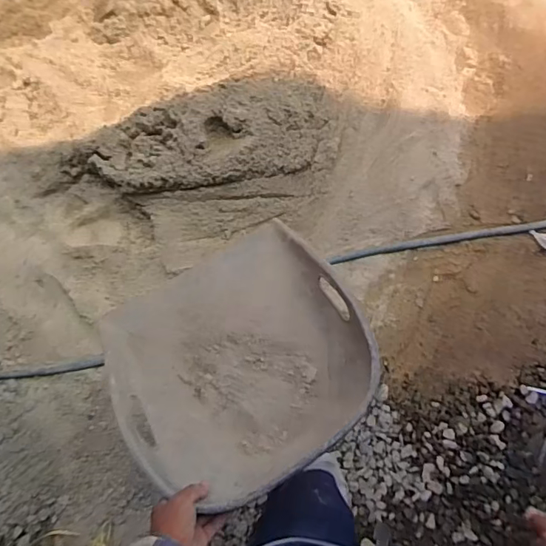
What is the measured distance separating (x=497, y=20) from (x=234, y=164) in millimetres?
1399

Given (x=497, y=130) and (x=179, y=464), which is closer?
(x=179, y=464)

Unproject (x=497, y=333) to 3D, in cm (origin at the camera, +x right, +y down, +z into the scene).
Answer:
(67.7, 18.2, 149.5)

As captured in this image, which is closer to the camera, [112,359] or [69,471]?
[112,359]

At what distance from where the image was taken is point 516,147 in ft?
5.660

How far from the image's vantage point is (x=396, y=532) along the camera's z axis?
1324mm

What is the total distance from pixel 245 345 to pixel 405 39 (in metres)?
1.375

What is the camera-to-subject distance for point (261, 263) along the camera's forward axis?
2.802 ft

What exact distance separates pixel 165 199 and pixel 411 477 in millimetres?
1017

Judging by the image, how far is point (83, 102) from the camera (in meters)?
1.537

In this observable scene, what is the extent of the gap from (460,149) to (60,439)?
151.1cm

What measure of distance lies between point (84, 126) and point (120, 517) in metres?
1.100

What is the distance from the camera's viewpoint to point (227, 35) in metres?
1.717

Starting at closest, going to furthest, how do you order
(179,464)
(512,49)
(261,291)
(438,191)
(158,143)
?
(179,464) < (261,291) < (158,143) < (438,191) < (512,49)

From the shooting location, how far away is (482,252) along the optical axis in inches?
61.00

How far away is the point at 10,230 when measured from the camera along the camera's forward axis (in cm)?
144.1

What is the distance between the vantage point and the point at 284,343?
0.832 meters

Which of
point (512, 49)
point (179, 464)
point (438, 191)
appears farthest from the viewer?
point (512, 49)

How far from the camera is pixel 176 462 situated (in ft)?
2.394

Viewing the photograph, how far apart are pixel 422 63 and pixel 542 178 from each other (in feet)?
1.876

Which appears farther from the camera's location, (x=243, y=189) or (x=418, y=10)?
(x=418, y=10)

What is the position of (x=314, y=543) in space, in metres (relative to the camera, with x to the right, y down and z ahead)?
(0.053, 0.351, 0.643)

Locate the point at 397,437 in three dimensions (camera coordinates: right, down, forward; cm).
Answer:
(35.0, 46.3, 139.4)
